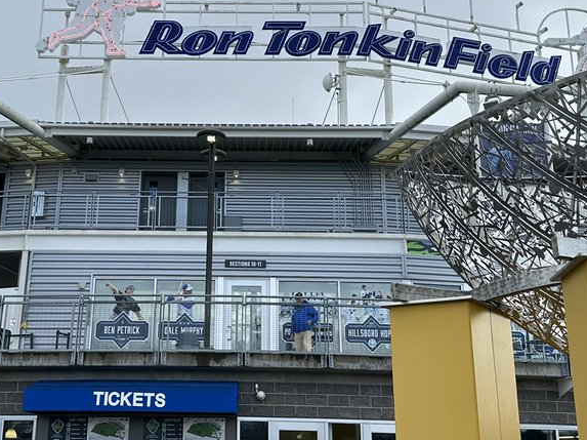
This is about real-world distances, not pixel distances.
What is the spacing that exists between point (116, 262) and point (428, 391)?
1402 cm

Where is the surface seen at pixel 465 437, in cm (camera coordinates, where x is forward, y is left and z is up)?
(699, -138, -174)

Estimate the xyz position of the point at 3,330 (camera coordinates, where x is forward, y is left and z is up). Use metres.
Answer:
(15.76, 5.51, -2.10)

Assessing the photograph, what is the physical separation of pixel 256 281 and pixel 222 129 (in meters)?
3.81

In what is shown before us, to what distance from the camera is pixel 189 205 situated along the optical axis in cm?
2154

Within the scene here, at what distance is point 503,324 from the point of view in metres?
7.69

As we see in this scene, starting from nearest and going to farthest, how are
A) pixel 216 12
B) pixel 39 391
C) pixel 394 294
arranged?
pixel 394 294 → pixel 39 391 → pixel 216 12

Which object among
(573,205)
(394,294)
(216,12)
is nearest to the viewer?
(573,205)

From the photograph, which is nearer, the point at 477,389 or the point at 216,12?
the point at 477,389

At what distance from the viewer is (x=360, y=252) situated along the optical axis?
20.4 meters

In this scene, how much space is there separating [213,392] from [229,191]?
7.84 meters

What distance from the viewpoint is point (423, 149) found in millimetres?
7373

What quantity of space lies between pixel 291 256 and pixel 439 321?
1326cm

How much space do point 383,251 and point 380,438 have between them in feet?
20.0

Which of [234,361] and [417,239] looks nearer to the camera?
[234,361]

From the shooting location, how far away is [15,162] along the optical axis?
2197cm

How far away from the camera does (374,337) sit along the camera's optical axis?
614 inches

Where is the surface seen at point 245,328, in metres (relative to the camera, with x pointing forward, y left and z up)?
(15.52, 0.90, -1.99)

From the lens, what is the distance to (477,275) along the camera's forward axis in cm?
741

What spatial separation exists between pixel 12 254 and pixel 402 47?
12073mm

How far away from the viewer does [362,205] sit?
2159 centimetres

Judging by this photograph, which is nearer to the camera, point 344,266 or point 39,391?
point 39,391

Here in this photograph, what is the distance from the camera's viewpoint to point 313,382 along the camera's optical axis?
1536 cm
